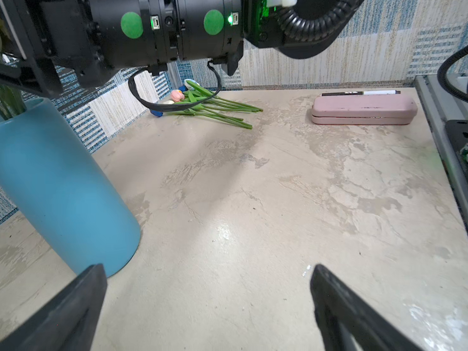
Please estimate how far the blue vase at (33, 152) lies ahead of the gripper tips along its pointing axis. 11.9 cm
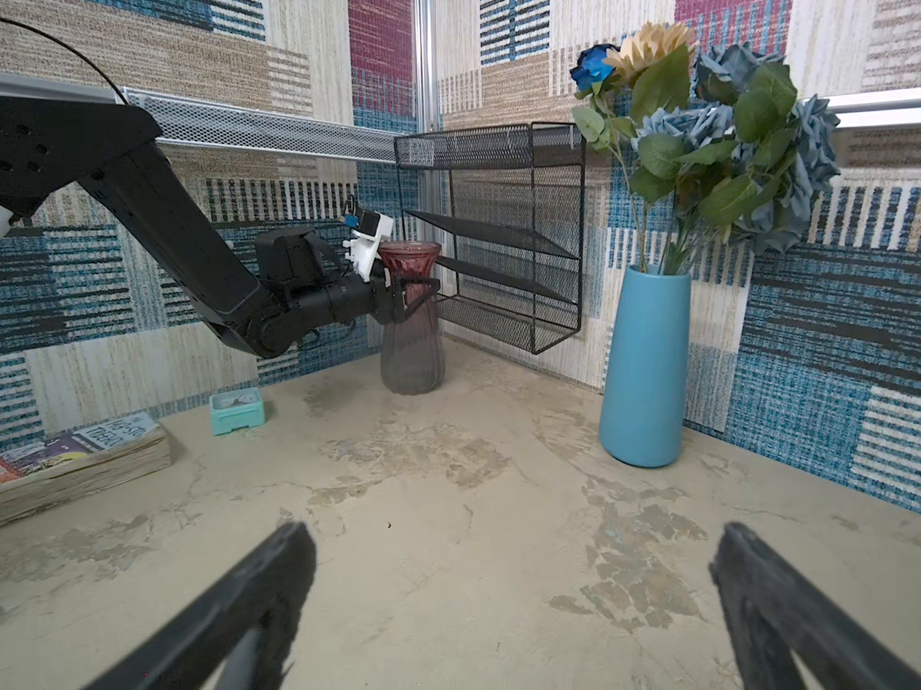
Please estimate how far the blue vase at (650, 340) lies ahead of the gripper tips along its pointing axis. 33.3 cm
